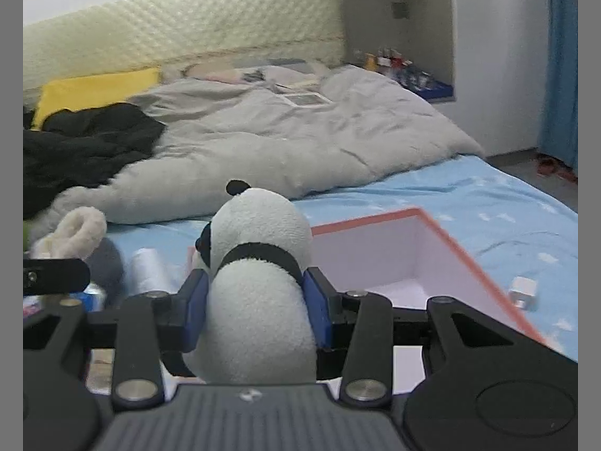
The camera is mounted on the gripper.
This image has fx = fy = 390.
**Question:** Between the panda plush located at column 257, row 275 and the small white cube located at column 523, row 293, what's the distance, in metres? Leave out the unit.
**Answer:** 0.49

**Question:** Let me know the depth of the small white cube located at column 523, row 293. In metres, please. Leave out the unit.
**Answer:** 0.48

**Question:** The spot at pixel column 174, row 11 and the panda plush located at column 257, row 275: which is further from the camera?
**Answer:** spot at pixel column 174, row 11

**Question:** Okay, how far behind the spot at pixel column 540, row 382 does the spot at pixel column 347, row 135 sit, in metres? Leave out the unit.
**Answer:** 0.88

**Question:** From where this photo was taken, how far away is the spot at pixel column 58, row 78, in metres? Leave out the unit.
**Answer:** 1.62

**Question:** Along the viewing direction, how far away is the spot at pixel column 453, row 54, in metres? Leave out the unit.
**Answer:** 1.66

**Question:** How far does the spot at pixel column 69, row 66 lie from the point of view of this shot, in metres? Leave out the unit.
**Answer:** 1.61

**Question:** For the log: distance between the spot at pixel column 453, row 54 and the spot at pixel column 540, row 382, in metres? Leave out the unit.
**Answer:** 1.94

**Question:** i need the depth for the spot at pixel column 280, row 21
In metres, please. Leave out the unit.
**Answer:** 1.76

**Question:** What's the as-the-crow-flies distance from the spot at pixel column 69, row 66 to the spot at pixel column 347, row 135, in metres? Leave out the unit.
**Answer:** 1.55

